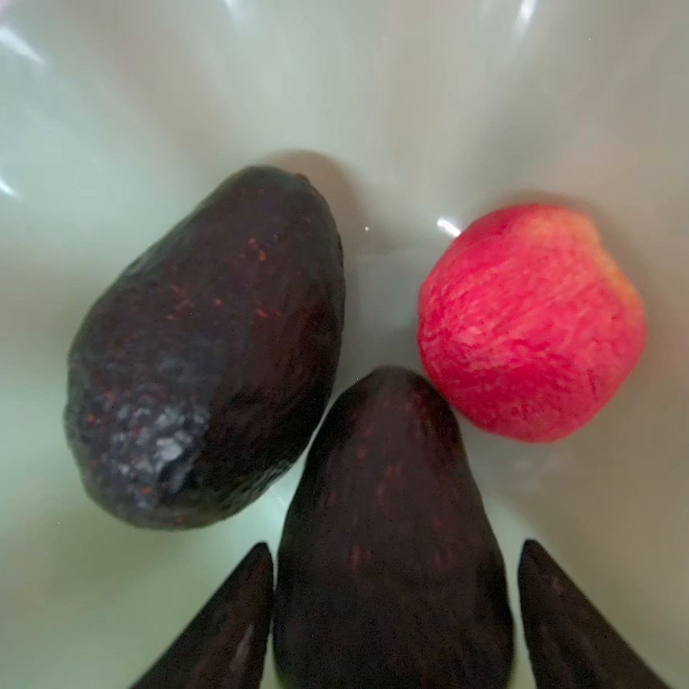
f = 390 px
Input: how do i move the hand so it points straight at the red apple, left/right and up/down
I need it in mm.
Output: The move is 32 mm to the right and 50 mm up.
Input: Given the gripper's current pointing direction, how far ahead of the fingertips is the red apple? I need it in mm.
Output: Still 21 mm.
